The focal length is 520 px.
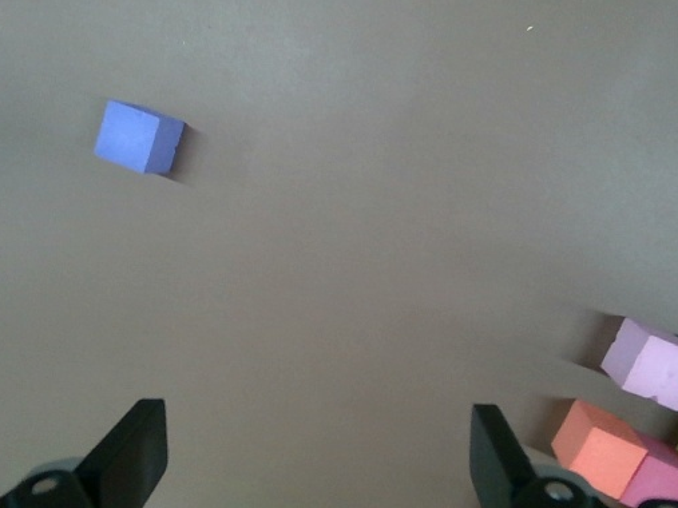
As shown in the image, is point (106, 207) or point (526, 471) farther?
point (106, 207)

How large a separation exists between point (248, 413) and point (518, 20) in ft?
1.74

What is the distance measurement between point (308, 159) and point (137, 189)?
0.668 feet

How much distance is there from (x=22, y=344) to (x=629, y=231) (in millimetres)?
725

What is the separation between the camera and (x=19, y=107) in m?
0.60

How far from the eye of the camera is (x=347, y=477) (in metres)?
0.63

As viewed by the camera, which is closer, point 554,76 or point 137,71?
point 554,76

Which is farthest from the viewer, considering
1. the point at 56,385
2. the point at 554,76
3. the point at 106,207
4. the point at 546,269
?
the point at 56,385

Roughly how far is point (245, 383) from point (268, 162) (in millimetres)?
263

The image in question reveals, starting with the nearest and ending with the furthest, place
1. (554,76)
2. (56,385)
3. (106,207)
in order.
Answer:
(554,76) < (106,207) < (56,385)

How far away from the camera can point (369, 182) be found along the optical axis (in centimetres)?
55.9

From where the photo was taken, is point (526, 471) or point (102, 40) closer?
point (526, 471)

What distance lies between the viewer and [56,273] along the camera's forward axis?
2.078ft

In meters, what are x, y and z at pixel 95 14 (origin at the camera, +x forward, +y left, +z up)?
(0.565, 0.268, 0.265)

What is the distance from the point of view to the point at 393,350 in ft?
1.94

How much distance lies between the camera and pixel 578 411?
0.56 metres

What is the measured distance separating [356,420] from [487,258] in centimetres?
24.3

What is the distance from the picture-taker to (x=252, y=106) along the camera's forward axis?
561mm

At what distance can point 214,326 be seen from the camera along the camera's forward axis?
0.62 m

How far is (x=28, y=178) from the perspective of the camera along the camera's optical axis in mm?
614

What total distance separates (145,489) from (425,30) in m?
0.50

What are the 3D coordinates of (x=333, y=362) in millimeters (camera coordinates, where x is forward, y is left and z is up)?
(605, 6, -126)

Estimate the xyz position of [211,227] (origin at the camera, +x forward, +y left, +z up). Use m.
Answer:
(0.594, 0.144, 0.030)
